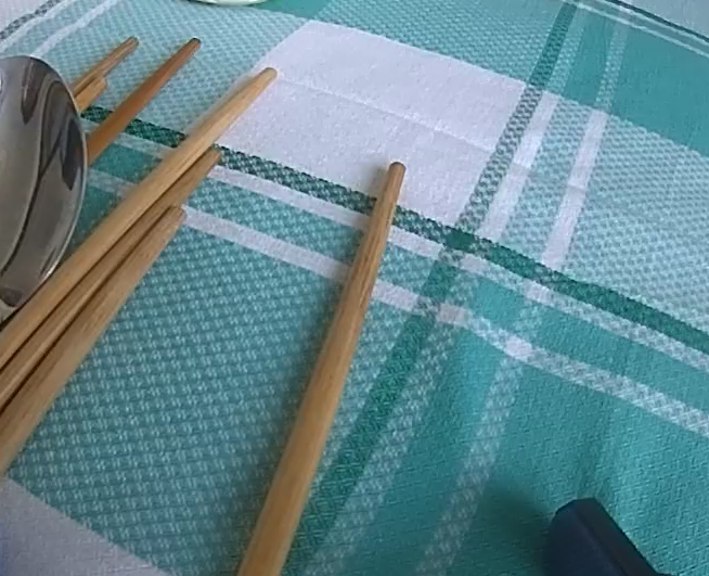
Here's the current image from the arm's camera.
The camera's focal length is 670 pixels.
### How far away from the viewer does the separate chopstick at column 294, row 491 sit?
Looks like 0.113 m.

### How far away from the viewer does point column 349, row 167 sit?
Looks like 0.169 m.

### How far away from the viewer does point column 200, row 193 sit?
Looks like 0.159 m.

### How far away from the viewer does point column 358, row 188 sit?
Looks like 0.164 m.

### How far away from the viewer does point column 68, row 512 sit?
Looks like 0.106 m.

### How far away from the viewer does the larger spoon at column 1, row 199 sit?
Looks like 0.122 m.

